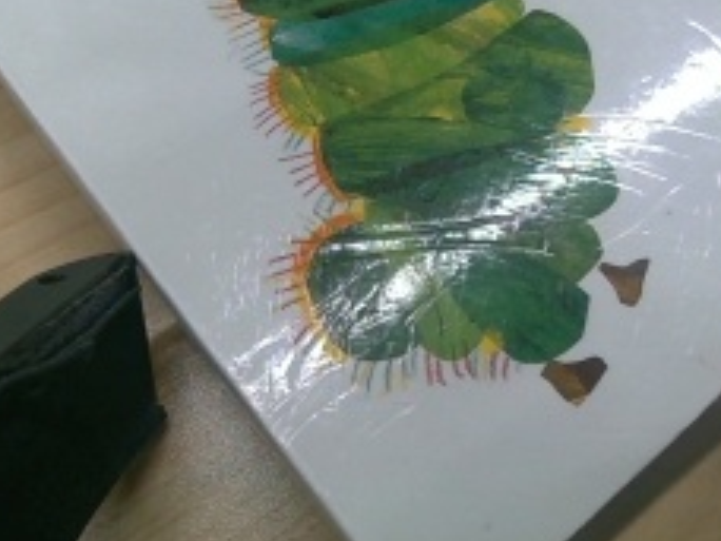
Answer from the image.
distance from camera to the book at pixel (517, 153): 3.4 in
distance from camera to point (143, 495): 3.7 in
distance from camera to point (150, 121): 3.9 in
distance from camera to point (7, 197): 4.5 in
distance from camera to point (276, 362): 3.4 in
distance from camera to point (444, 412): 3.2 in
